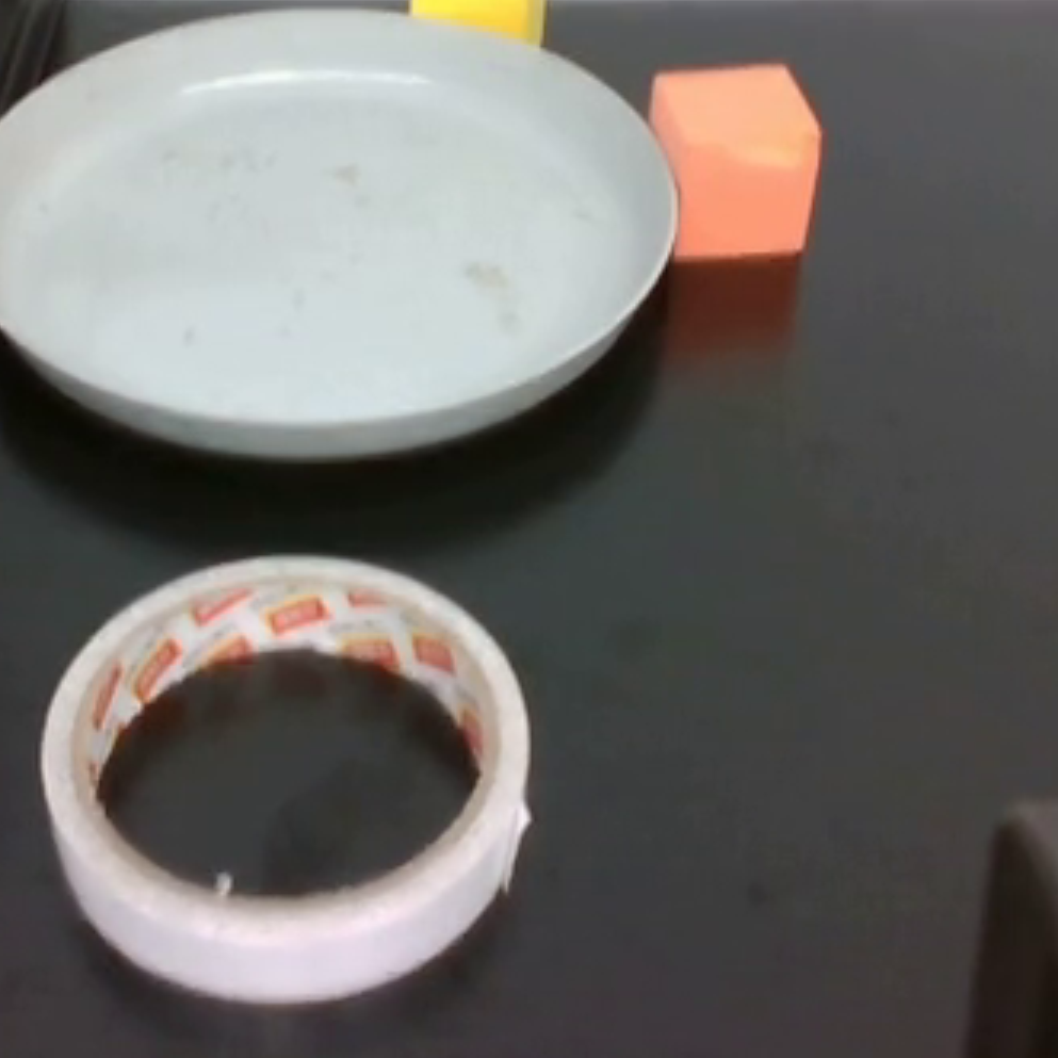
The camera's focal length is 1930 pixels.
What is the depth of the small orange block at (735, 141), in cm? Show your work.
True span ≈ 5.1 cm
Edges: (730, 67), (745, 255)
Apparent span = √((745 − 730)² + (255 − 67)²) = 189 px
Distance = focal length × true span ÷ apparent span = 1930 × 5.1 ÷ 189 = 52.1 cm
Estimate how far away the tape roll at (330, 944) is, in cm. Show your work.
True span ≈ 9.0 cm
Edges: (46, 779), (525, 779)
Apparent span = 525 − 46 = 479 px
Distance = focal length × true span ÷ apparent span = 1930 × 9.0 ÷ 479 = 36.3 cm
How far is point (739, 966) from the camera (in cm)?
35.7
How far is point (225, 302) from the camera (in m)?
0.505
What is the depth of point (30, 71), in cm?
60.0
